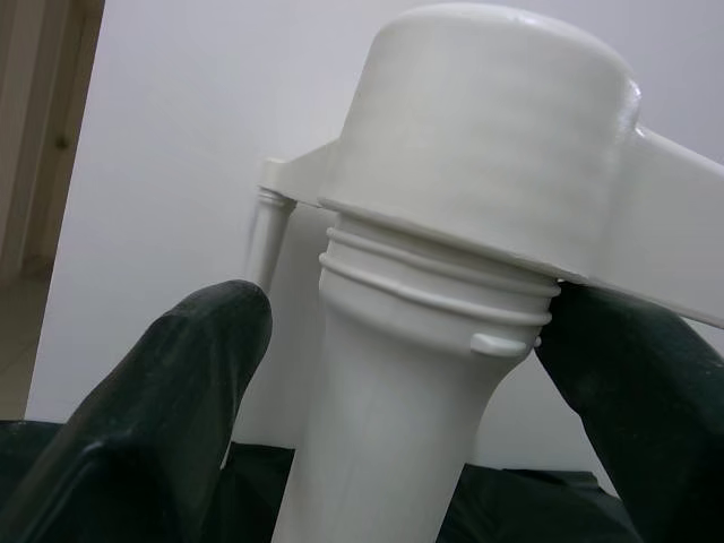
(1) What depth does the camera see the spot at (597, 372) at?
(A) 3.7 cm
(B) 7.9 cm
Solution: (B) 7.9 cm
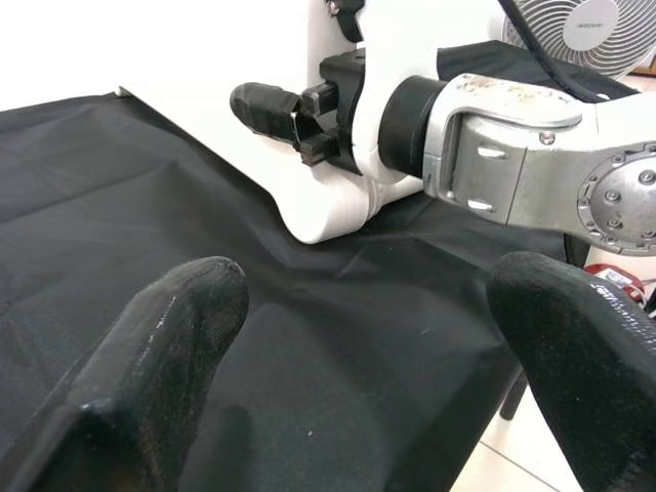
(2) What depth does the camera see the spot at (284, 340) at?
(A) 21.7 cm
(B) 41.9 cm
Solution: (A) 21.7 cm
